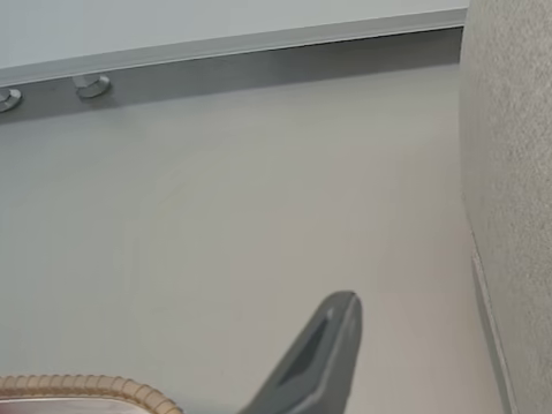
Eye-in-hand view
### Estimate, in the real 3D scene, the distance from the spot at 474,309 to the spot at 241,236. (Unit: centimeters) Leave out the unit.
23.2

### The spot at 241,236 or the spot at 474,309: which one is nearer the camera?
spot at 474,309

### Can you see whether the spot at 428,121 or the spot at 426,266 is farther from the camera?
spot at 428,121

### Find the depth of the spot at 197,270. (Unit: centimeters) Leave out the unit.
55.4

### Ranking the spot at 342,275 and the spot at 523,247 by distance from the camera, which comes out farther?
spot at 342,275

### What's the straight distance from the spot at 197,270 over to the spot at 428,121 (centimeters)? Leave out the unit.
27.6

